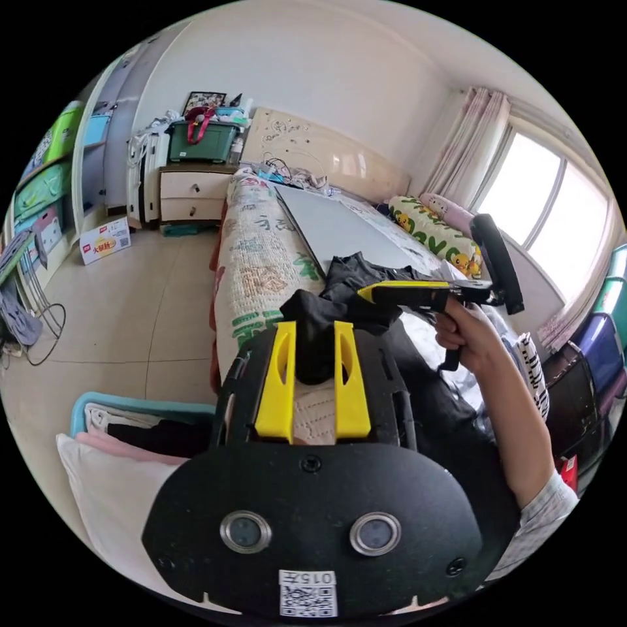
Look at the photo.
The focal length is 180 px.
Q1. Depth reading at the nightstand at (186, 192)? Reply in plain English.
A1. The camera is 0.984 m from the nightstand at (186, 192).

Q2. what depth is the shirt at (353, 271) at
Reply in plain English.
A2. About 0.383 m from the camera.

Q3. Which is the far one, the patterned quilt at (255, 274) or pixel (405, 351)? Reply in plain English.
A3. The patterned quilt at (255, 274) lies farther out.

Q4. How far does pixel (165, 221) lie from the point of view of this shot? Reply in plain English.
A4. Its depth is about 1.070 m.

Q5. farther from camera: pixel (357, 422) or pixel (279, 249)? Reply in plain English.
A5. Pixel (279, 249), it's more distant.

Q6. How far away from the viewer does pixel (460, 208) sit? Reply in plain English.
A6. It's 1.283 m away.

Q7. Which would the camera see as farther away: pixel (384, 232) or pixel (444, 435)? Reply in plain English.
A7. Pixel (384, 232) is the farther one.

Q8. Length of the straight line joining the nightstand at (186, 192) and the patterned quilt at (255, 274)? Reply in plain English.
A8. Looks like 1.402 m.

